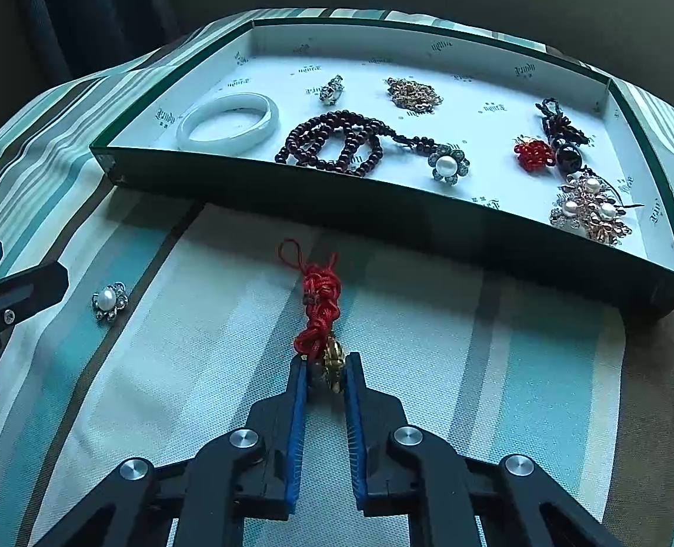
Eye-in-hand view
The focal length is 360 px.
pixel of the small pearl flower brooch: (109, 301)
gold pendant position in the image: (322, 308)
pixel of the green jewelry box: (380, 220)
